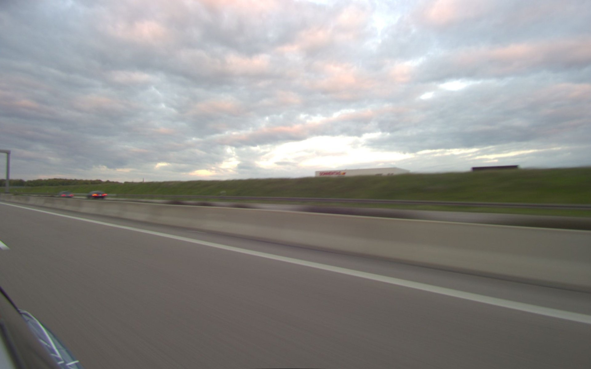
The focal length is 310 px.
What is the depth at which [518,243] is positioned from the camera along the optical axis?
4892 millimetres

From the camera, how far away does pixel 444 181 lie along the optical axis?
2911cm

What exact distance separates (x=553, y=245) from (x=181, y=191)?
5801 cm

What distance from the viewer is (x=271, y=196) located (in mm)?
41062

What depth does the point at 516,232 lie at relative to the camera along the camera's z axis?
4.95 metres

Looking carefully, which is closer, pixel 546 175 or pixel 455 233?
pixel 455 233

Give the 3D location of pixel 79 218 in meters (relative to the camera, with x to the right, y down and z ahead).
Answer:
(-11.27, 1.79, 16.34)

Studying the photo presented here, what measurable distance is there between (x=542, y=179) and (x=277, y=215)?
1017 inches

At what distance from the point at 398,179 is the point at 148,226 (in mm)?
26867

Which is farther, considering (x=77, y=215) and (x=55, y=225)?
(x=77, y=215)

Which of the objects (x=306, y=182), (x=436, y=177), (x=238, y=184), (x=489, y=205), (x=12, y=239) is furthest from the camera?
(x=238, y=184)

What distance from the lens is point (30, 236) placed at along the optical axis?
9.53 meters

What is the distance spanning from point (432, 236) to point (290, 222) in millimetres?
3479

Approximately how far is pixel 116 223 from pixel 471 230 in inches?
538

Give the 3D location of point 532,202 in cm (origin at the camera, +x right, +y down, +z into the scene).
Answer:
(1800, 139, 2292)

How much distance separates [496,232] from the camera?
5.10 m

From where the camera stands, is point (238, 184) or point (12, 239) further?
point (238, 184)

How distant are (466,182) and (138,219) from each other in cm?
2680

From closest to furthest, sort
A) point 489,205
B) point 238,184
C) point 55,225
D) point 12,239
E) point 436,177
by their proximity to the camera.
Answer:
point 12,239 < point 55,225 < point 489,205 < point 436,177 < point 238,184

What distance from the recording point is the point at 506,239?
499 cm

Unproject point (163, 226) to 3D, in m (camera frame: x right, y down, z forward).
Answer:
(-4.95, 1.64, 11.98)

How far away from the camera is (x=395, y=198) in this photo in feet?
98.7

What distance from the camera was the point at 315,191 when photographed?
37.3 meters
